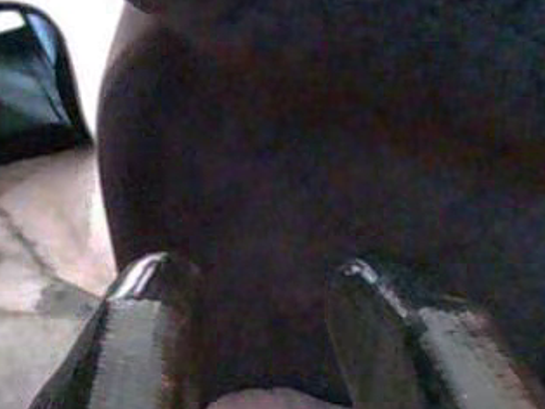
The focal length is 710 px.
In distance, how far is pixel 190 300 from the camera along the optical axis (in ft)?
0.281

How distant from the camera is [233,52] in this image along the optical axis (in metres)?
0.216

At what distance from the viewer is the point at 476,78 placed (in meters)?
0.209

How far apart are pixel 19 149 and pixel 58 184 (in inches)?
3.13

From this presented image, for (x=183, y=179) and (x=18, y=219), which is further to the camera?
(x=18, y=219)

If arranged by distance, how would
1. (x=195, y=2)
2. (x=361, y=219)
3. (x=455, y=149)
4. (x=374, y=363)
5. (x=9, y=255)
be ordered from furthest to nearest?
1. (x=9, y=255)
2. (x=361, y=219)
3. (x=455, y=149)
4. (x=195, y=2)
5. (x=374, y=363)

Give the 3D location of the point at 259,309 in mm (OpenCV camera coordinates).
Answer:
(-6, 49, 327)

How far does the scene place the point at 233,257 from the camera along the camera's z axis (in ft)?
1.006

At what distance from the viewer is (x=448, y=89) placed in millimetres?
214

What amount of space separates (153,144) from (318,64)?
0.082m

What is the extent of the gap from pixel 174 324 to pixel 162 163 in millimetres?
203

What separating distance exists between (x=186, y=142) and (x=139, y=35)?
43 millimetres

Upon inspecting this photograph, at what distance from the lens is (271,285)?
0.316m

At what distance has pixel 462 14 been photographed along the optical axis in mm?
195

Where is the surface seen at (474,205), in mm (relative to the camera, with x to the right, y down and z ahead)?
(76, 1, 272)

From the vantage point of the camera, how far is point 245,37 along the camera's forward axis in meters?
0.209

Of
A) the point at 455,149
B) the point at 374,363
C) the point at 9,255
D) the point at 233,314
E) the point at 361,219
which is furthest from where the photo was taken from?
the point at 9,255

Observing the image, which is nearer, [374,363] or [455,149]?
[374,363]

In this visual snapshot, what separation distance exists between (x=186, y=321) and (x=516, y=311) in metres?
0.267

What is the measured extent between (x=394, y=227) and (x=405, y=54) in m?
0.095

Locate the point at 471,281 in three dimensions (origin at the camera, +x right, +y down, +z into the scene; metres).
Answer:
(0.084, 0.033, 0.306)

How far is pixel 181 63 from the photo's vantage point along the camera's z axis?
233 millimetres

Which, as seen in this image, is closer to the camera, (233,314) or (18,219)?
(233,314)
